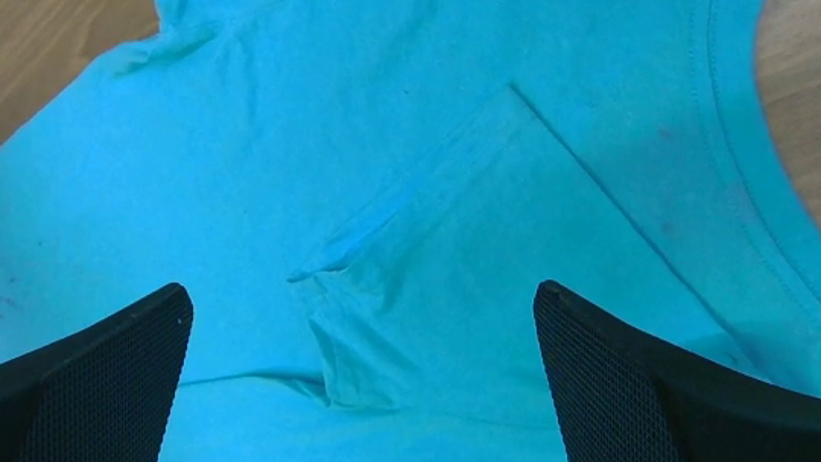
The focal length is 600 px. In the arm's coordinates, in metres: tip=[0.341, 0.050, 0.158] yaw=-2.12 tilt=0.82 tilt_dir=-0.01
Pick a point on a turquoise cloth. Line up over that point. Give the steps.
Turquoise cloth: pixel (441, 79)
Going straight down, the gripper lands at: (520, 206)
Gap right in the picture ≈ -0.039 m
Gap up in the picture ≈ 0.057 m
Picture right, in the arm's axes = (cos(yaw), sin(yaw)) = (cos(-2.12), sin(-2.12)) = (-0.522, -0.853)
Picture up, in the arm's axes = (-sin(yaw), cos(yaw)) = (0.853, -0.522)
Move = gap right * picture right + gap up * picture up = -0.039 * (-0.522, -0.853) + 0.057 * (0.853, -0.522) = (0.069, 0.004) m
Goal = tip + move = (0.341, 0.050) + (0.069, 0.004) = (0.410, 0.054) m
Distance to move = sqrt(0.069^2 + 0.004^2) = 0.069 m
Lined up before the move (within 0.02 m)? 0.069 >= 0.02, so no
